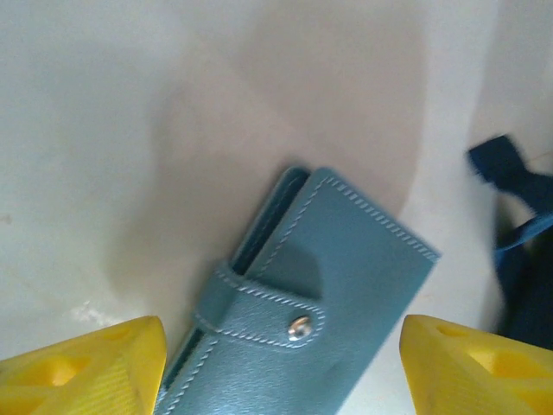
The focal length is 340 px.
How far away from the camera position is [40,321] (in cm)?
10.1

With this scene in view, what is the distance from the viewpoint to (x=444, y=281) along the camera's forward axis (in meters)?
0.175

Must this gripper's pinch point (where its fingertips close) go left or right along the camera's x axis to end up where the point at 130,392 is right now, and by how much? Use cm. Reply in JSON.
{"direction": "left", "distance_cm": 3.4}

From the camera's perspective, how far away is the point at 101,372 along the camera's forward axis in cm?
6.4

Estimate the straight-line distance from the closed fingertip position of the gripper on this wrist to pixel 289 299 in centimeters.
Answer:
2.2

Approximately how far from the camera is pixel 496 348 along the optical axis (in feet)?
0.231

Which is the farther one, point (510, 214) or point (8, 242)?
point (510, 214)

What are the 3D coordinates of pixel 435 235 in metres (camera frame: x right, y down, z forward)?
(0.076, 0.014, 0.161)

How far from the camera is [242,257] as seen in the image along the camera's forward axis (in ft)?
0.379

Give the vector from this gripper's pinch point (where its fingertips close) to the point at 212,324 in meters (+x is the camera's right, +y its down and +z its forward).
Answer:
(-0.022, 0.003, 0.015)

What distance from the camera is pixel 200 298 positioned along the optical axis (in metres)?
0.117

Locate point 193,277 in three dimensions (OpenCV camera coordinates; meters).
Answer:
(-0.029, 0.024, 0.117)

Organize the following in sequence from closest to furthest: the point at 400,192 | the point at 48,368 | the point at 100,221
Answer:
the point at 48,368
the point at 100,221
the point at 400,192

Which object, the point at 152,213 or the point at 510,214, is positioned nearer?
the point at 152,213

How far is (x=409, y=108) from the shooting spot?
0.133 metres

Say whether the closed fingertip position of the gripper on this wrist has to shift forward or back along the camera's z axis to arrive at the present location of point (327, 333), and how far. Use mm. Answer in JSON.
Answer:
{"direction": "forward", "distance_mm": 36}

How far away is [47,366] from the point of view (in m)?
0.070

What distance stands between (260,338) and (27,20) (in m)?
0.110

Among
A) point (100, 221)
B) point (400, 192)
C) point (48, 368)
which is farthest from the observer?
point (400, 192)

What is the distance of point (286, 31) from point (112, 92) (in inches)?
2.16

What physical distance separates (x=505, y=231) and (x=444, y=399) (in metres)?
0.146

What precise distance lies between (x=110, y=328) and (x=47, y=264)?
0.107ft

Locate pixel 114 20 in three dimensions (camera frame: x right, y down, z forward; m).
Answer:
(-0.042, -0.048, 0.087)

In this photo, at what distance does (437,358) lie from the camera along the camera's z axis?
2.89 inches

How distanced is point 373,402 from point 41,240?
17.6 cm

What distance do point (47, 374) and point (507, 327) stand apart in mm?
231
